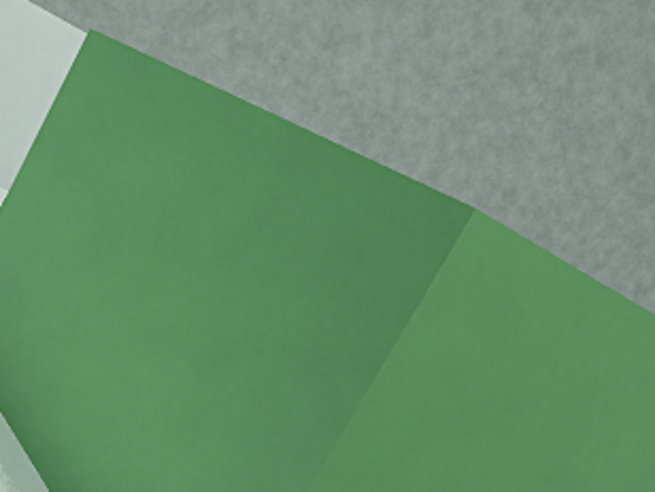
Query: I need to know if the spot at 137,54 is closer than 120 cm to the camera. Write 1 for yes and 0 for no.
Result: 1
Query: I need to know if the spot at 28,222 is closer than 40 cm to the camera. Write 1 for yes and 0 for no.
Result: 0
Query: I need to know if the spot at 13,297 is closer than 30 cm to the camera. Write 1 for yes and 0 for no.
Result: 0
Query: I need to know if the spot at 292,154 is closer than 100 cm to the camera. Write 1 for yes and 0 for no.
Result: 1
Query: I need to know if the spot at 551,358 is closer than 22 cm to the camera. Write 1 for yes and 0 for no.
Result: 0
Query: I need to know if the spot at 379,277 is closer than 100 cm to the camera. Write 1 for yes and 0 for no.
Result: 1
